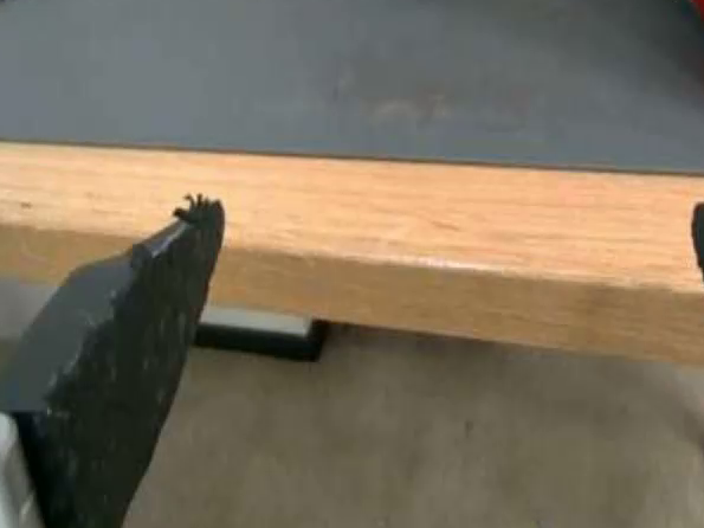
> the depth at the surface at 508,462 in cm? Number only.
103.2
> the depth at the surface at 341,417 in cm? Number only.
115.4
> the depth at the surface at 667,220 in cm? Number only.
19.0
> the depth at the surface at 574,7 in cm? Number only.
30.6
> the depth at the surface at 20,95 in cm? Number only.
32.0
